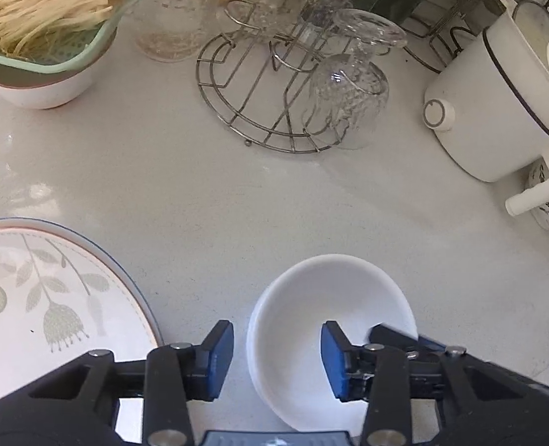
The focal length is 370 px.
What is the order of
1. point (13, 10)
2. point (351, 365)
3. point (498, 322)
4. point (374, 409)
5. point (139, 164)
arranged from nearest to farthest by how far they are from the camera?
point (374, 409) < point (351, 365) < point (13, 10) < point (139, 164) < point (498, 322)

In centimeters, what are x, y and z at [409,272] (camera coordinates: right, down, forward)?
(13.0, 4.6, 34.0)

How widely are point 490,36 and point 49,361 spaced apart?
512mm

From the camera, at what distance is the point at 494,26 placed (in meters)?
0.330

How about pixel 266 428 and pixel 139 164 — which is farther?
pixel 139 164

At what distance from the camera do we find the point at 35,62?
0.625 feet

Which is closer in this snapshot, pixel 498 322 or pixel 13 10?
pixel 13 10

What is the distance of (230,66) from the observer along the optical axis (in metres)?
0.350

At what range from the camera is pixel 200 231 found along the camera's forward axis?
28.1 centimetres

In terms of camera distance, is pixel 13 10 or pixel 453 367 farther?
pixel 13 10

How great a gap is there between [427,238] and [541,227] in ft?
0.933

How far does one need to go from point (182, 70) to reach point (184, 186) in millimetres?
127

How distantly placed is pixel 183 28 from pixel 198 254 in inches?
8.42

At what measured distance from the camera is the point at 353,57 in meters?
0.271

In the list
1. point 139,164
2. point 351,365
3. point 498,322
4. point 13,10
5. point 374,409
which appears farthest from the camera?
point 498,322

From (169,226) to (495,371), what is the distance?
0.241 metres

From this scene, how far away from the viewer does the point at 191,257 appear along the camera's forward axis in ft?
0.891

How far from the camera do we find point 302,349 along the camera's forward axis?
23.8 cm

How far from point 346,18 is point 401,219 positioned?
201mm

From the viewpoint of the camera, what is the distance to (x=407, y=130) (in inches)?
16.46

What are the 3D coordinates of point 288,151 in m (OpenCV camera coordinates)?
(0.013, -0.066, 0.336)

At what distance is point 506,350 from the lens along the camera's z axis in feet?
1.169

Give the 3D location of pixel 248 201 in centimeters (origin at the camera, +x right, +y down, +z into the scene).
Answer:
(-2.1, -1.8, 30.6)
